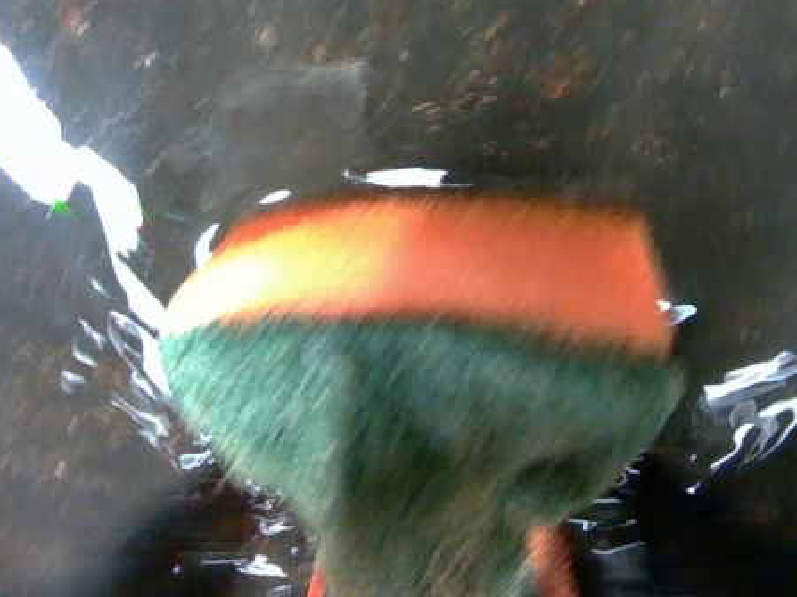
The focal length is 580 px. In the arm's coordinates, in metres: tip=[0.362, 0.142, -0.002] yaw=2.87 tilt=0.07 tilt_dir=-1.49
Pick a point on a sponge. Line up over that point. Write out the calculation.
Sponge: pixel (423, 376)
Going straight down, the gripper lands at: (436, 482)
Offset right in the image ≈ -0.001 m
Offset up in the image ≈ 0.033 m
Image right, in the arm's axes = (cos(yaw), sin(yaw)) = (cos(2.87), sin(2.87)) = (-0.963, 0.268)
Image up, in the arm's axes = (-sin(yaw), cos(yaw)) = (-0.268, -0.963)
Move = offset right × image right + offset up × image up = -0.001 × (-0.963, 0.268) + 0.033 × (-0.268, -0.963) = (-0.008, -0.032) m
New position = tip + move = (0.362, 0.142) + (-0.008, -0.032) = (0.354, 0.110) m
Distance to move = √((-0.008)² + (-0.032)²) = 0.033 m
Already lined up (within 0.02 m)? 0.033 ≥ 0.02, so no
